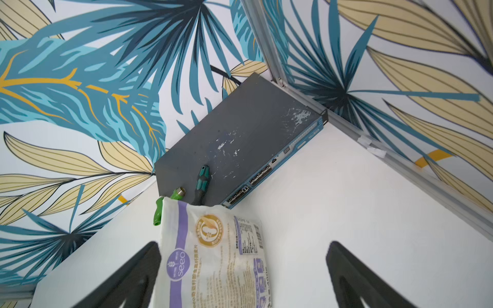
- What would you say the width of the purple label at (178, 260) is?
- 2.7 cm.
